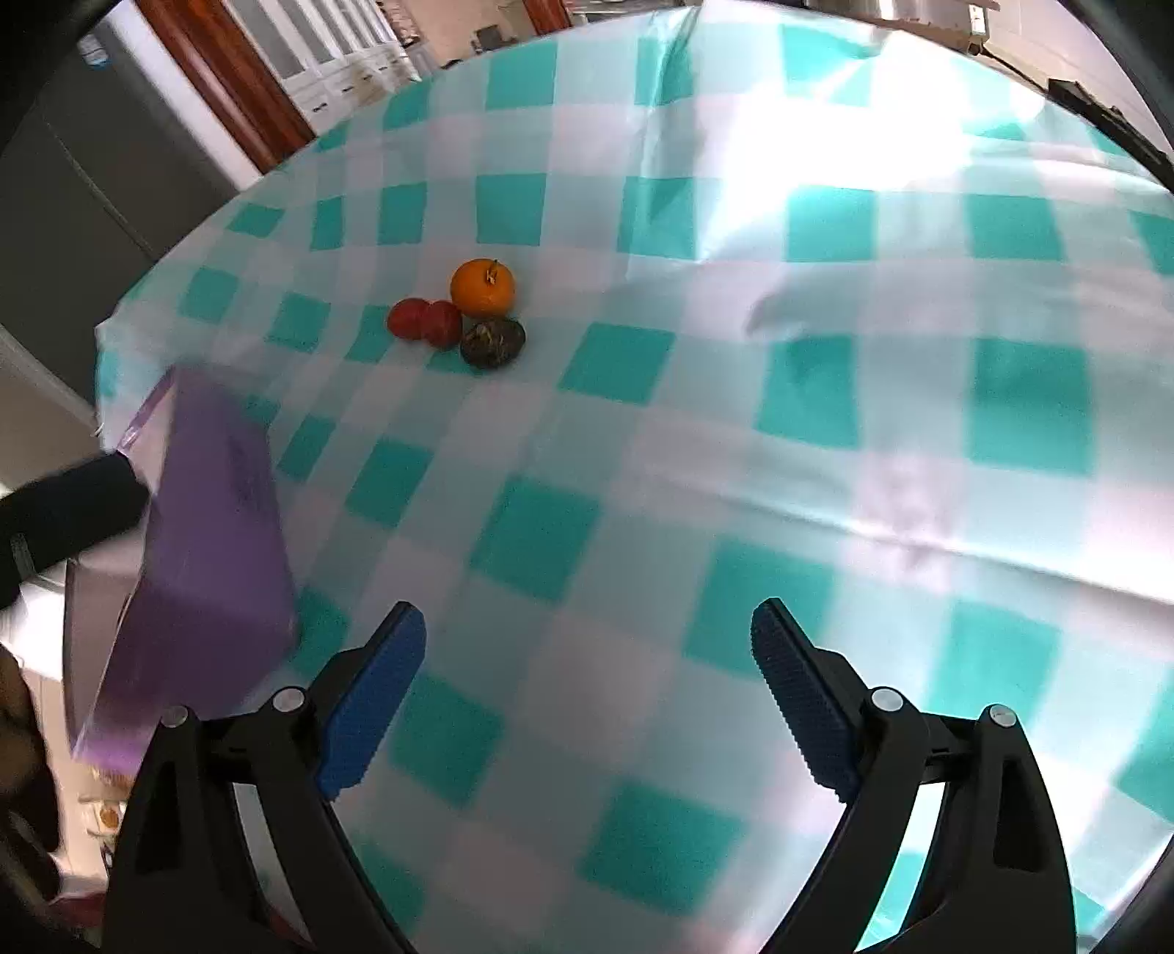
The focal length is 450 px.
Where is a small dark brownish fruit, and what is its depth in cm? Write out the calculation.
Pixel: (491, 343)
Edges: (460, 351), (525, 335)
Span in pixels = √((525 − 460)² + (351 − 335)²) = 67 px
Real span ≈ 4.2 cm
Distance = focal length × real span ÷ span in pixels = 450 × 4.2 ÷ 67 = 28.2 cm
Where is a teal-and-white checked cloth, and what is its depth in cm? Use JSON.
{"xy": [845, 303], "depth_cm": 18.5}
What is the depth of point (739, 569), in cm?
18.2
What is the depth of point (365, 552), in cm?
24.5
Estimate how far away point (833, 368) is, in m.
0.19
